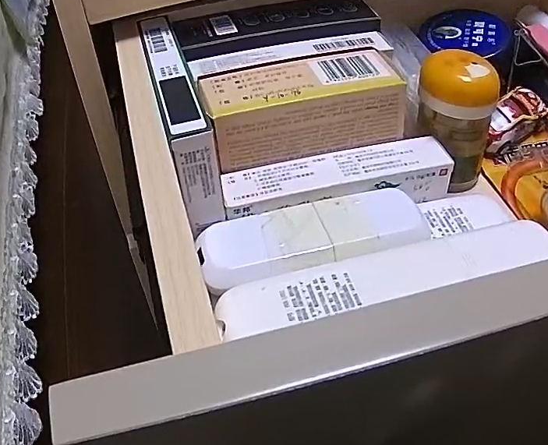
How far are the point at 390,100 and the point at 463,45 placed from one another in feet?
0.367

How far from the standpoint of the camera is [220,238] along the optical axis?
0.889ft

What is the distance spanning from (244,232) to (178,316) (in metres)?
0.100

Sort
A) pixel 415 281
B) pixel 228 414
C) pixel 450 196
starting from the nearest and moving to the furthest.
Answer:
pixel 228 414 → pixel 415 281 → pixel 450 196

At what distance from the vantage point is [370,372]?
10.8cm

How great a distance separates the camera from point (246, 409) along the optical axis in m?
0.104

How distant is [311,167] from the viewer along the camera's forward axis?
0.984 feet

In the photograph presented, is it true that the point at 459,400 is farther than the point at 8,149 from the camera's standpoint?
No

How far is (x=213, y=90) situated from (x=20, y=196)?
43.4 centimetres

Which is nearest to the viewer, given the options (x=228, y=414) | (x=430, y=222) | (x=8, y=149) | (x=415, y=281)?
(x=228, y=414)

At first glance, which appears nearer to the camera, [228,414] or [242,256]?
[228,414]

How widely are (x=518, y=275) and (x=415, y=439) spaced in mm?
46

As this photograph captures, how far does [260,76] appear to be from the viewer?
0.302 m

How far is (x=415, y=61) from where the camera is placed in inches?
14.16

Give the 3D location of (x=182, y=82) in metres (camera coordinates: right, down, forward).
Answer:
(-0.044, -0.070, 0.282)

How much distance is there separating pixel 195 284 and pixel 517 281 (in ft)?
0.344

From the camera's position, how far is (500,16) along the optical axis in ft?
1.349

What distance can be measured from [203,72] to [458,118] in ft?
0.456

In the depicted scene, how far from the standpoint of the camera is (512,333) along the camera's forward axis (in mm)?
112

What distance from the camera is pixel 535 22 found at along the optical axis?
393 mm

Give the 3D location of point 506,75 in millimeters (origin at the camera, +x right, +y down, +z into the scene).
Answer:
(156, -104, 367)

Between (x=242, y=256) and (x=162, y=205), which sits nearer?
(x=162, y=205)

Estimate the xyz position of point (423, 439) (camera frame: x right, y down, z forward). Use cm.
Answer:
(3.7, 5.1, 13.0)
